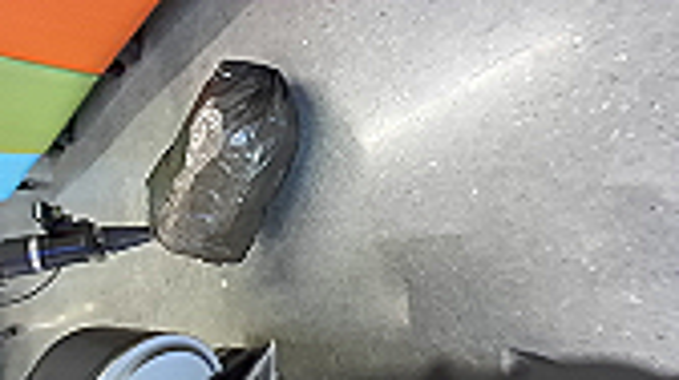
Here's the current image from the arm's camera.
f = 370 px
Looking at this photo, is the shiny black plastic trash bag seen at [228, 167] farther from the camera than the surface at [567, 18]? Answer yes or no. yes
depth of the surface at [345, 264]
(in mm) 665
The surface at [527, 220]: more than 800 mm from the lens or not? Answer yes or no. no
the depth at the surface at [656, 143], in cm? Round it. 41
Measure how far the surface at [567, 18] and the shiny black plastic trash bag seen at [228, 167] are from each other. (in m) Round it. 0.52
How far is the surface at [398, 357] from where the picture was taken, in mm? 601
